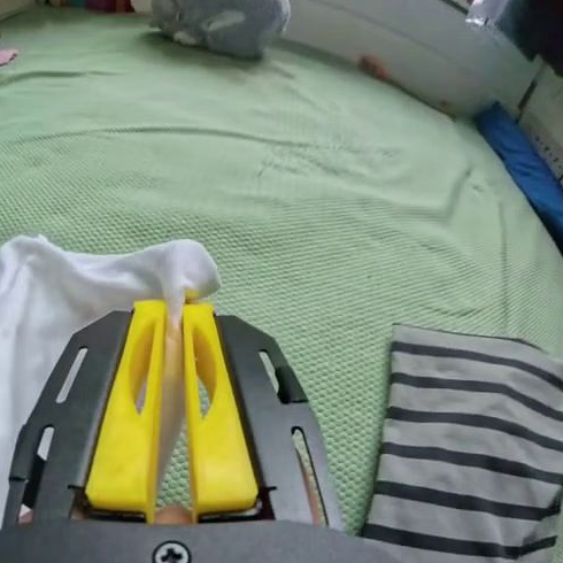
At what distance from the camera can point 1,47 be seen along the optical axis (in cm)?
59.6

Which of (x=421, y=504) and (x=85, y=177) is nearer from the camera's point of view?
(x=421, y=504)

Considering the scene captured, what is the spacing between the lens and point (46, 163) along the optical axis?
354mm

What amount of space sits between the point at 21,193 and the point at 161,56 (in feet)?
2.112

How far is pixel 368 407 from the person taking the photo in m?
0.304

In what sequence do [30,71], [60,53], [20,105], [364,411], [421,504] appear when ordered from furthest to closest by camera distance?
[60,53] → [30,71] → [20,105] → [364,411] → [421,504]

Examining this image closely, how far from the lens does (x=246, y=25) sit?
76.0 centimetres

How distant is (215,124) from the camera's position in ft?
1.760

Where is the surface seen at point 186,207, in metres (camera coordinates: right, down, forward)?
(-0.113, -0.094, 0.380)

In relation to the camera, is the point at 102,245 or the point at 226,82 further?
the point at 226,82

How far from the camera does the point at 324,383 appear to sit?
1.004 feet

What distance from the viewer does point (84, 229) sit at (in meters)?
0.314

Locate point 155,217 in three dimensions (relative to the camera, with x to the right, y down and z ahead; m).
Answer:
(-0.144, -0.078, 0.354)

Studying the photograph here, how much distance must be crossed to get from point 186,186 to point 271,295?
189mm

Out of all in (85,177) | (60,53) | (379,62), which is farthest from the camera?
(379,62)

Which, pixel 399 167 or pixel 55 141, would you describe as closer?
pixel 55 141

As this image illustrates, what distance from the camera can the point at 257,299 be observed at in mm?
340

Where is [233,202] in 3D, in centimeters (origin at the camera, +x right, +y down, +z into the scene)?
(-5.9, -10.3, 41.1)

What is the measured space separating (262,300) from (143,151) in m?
0.293

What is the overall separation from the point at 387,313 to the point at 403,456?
178 mm

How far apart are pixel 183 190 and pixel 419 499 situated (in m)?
0.419

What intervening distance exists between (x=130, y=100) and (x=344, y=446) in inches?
25.55

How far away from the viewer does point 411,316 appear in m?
0.396
